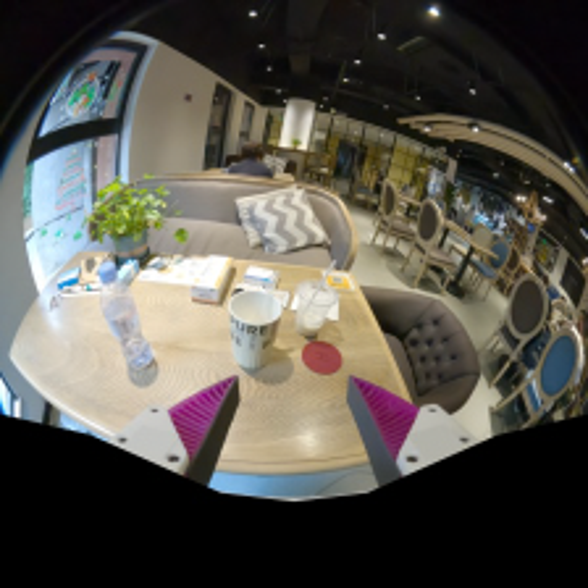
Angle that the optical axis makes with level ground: 36 degrees
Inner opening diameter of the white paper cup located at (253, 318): 8.2 cm
